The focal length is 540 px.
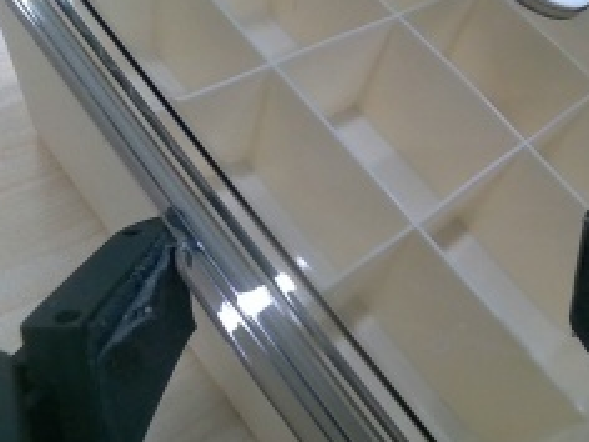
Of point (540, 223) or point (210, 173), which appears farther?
point (540, 223)

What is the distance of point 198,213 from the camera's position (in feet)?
0.302

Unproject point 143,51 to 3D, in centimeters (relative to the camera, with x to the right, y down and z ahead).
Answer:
(-5.5, -6.2, 20.1)

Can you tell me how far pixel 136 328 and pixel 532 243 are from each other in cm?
15.2

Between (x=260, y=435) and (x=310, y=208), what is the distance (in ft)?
0.235

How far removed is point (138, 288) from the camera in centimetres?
7.7

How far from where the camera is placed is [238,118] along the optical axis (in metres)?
0.170

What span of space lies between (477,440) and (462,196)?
0.248 ft

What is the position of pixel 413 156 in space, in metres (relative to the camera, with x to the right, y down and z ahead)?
(0.046, -0.025, 0.208)

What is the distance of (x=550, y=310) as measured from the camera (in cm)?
19.2

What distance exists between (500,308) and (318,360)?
133 mm

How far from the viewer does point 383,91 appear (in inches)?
8.09

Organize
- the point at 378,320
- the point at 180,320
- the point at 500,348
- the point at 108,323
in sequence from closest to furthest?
the point at 108,323, the point at 180,320, the point at 500,348, the point at 378,320

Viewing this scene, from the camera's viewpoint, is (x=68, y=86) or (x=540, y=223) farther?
(x=540, y=223)

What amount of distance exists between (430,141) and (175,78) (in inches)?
3.82

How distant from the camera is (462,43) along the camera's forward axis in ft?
0.747

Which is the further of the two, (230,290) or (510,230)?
(510,230)

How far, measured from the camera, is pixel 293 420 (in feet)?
0.274

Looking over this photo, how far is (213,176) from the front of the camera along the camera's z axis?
0.094 m

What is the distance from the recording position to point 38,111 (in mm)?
165

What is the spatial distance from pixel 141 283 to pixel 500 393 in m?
0.114

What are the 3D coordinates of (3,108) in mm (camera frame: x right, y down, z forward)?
(-97, -38, 188)

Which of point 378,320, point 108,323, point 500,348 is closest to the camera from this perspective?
point 108,323
